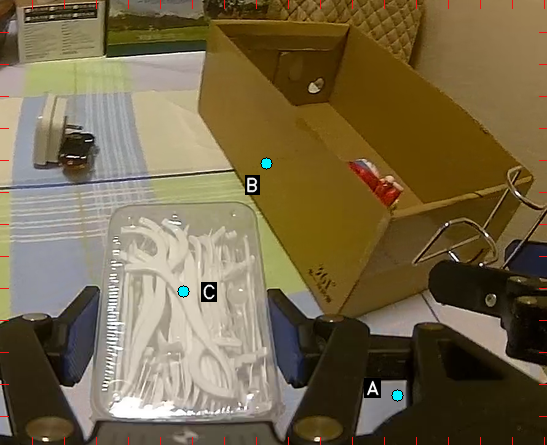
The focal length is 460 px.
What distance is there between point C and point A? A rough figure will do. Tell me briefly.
276 mm or so.
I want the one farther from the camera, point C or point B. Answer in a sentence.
Point B is further away.
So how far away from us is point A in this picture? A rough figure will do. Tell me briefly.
Roughly 351 mm.
